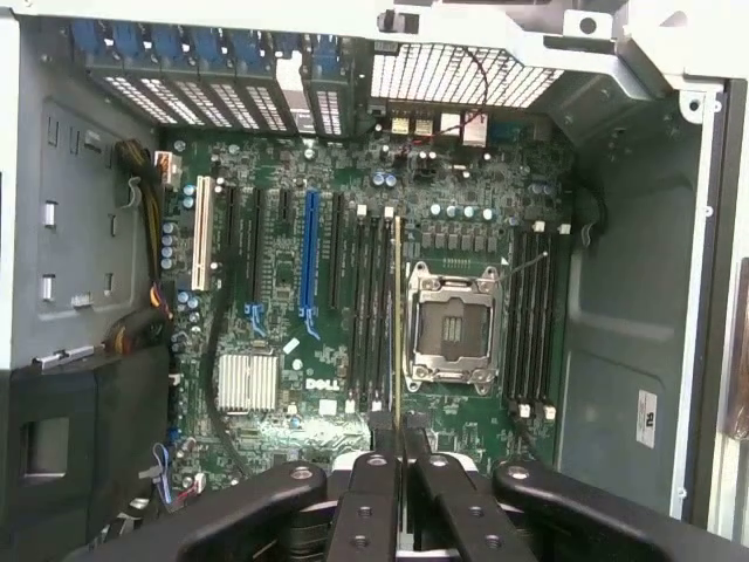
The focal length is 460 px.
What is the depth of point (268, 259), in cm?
36.1
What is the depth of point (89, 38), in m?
0.230
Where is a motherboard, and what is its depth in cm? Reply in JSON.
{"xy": [423, 286], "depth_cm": 36.2}
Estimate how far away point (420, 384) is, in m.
0.369
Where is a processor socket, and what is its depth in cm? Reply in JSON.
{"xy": [451, 345], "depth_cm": 36.5}
